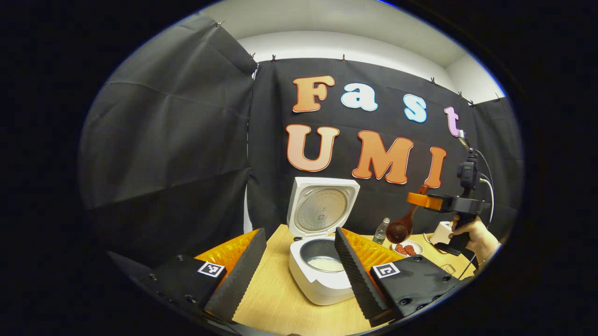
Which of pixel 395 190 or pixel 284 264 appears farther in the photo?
pixel 395 190

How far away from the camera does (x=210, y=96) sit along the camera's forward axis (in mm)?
572

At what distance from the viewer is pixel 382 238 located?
1.733 feet

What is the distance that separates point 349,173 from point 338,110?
0.423m

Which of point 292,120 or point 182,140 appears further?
point 292,120

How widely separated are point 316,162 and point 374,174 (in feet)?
1.163

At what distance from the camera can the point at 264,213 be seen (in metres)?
1.018

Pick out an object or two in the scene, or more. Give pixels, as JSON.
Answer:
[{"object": "white rice cooker", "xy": [323, 284]}, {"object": "wooden spoon", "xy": [402, 225]}]

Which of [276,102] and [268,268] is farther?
[276,102]

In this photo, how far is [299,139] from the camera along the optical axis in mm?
887

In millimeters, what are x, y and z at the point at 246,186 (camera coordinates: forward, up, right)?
(1023, -140, -368)

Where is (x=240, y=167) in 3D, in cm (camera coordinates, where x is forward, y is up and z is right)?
(93.1, 1.5, -37.3)

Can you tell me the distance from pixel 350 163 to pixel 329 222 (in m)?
0.426

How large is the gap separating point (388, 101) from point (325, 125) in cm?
45.2

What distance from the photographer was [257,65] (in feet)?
3.032

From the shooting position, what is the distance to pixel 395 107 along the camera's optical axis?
27.19 inches

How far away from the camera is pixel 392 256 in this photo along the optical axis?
7.4cm

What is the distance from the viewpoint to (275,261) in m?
0.499
